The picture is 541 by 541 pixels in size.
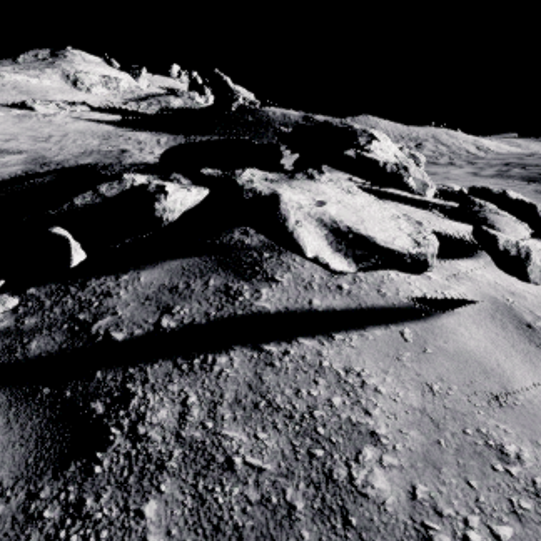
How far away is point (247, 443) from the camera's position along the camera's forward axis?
114 inches

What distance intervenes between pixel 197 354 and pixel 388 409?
1312 millimetres

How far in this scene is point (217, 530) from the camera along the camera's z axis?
2.46 metres

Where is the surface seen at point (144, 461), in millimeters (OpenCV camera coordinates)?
(-643, 980, 2847)

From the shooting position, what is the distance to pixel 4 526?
8.42 ft

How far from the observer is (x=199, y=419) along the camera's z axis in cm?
309

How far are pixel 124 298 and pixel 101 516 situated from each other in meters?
2.09

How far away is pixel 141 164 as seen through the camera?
9.60 meters

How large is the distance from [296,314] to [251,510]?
1736mm

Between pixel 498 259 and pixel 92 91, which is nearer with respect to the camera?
pixel 498 259

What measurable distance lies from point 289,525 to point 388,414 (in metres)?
0.87

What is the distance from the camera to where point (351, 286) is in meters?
4.46

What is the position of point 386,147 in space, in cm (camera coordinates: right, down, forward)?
(129, -136, 576)

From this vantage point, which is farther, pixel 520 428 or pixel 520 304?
pixel 520 304

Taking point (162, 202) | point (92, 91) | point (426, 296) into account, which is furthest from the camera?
point (92, 91)

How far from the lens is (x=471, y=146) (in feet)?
109

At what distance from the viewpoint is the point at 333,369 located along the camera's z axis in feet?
11.2

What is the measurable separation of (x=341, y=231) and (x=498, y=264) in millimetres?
1856

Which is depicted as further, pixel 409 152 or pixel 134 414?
pixel 409 152

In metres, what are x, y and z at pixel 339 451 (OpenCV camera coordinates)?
(0.37, 0.93, 2.81)

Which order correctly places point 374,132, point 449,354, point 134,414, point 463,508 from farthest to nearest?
point 374,132
point 449,354
point 134,414
point 463,508

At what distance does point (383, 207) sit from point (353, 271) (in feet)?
1.63

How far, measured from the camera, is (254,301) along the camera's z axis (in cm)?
428
